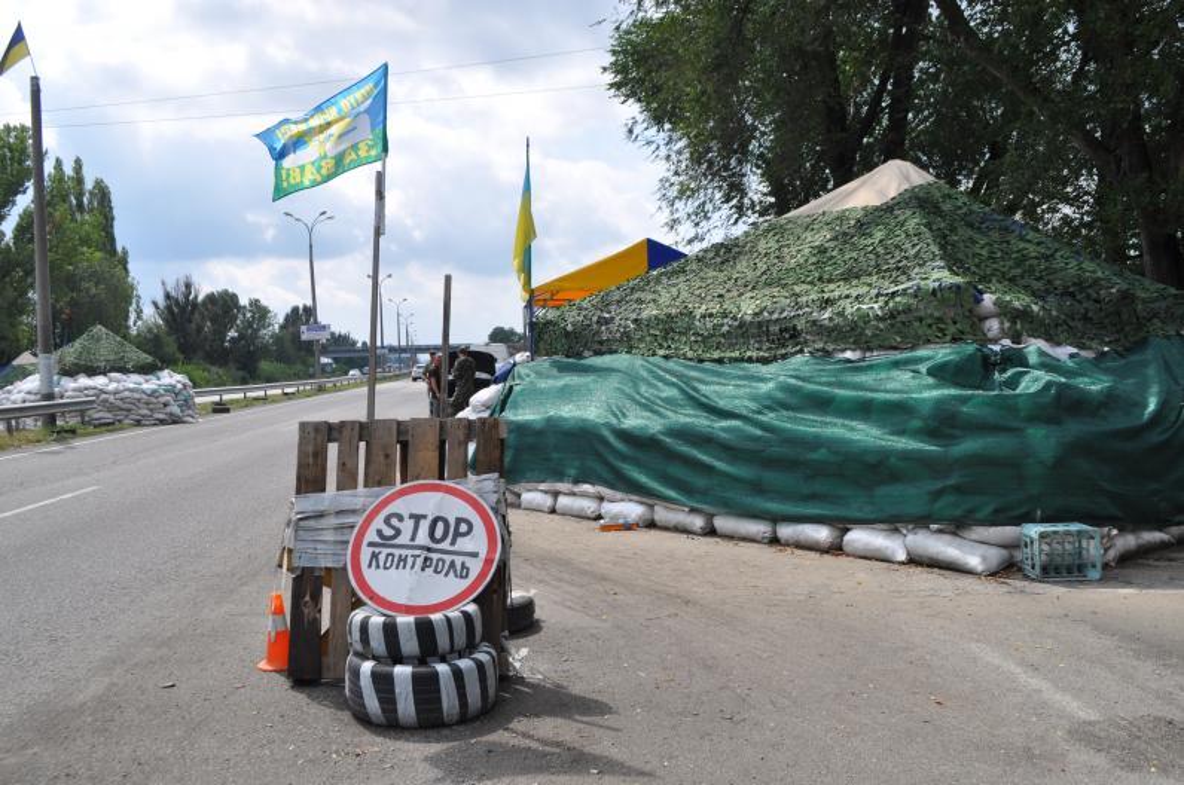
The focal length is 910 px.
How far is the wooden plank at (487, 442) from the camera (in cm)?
471.5
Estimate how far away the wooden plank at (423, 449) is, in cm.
464.5
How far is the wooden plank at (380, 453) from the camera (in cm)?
463.7
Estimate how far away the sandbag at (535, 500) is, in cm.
998.4
